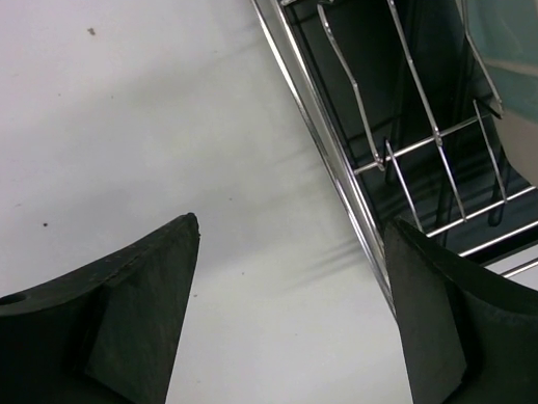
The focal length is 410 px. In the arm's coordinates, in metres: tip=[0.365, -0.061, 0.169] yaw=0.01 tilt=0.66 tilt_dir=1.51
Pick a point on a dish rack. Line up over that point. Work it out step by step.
Dish rack: at (364, 20)
Where the gripper would land: (287, 156)
Error right in the picture ≈ 0.051 m
Error up in the picture ≈ 0.092 m
Picture right, in the arm's axes = (cos(yaw), sin(yaw)) = (cos(0.01), sin(0.01)) = (1.000, 0.010)
Picture up, in the arm's axes = (-sin(yaw), cos(yaw)) = (-0.010, 1.000)
Move = error right * picture right + error up * picture up = 0.051 * (1.000, 0.010) + 0.092 * (-0.010, 1.000) = (0.050, 0.093) m
Goal = tip + move = (0.365, -0.061) + (0.050, 0.093) = (0.415, 0.032) m
Distance to move = sqrt(0.050^2 + 0.093^2) = 0.106 m
Lined up before the move (within 0.02 m)? 0.106 >= 0.02, so no
